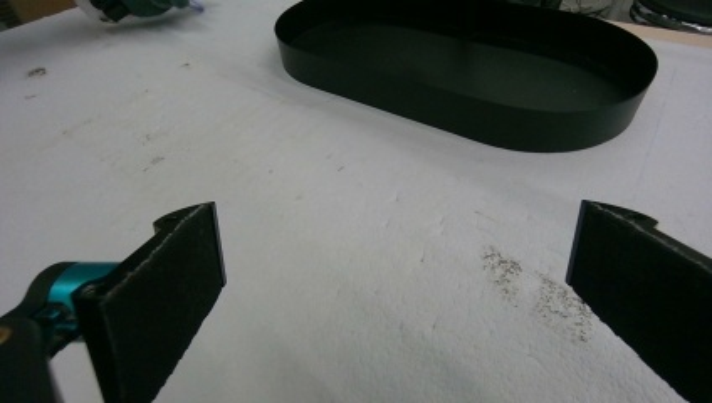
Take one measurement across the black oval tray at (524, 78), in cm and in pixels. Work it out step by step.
True size ≈ 28.2 cm
Edges: (277, 37), (641, 98)
Size in pixels = √((641 − 277)² + (98 − 37)²) = 369 px
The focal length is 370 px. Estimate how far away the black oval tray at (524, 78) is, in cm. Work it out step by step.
Depth = focal length × true size ÷ size in pixels = 370 × 28.2 ÷ 369 = 28.3 cm
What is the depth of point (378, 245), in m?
0.18
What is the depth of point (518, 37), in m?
0.32
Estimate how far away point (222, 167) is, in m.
0.23
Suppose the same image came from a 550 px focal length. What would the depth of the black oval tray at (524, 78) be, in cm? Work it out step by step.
Depth = focal length × true size ÷ size in pixels = 550 × 28.2 ÷ 369 = 42.0 cm
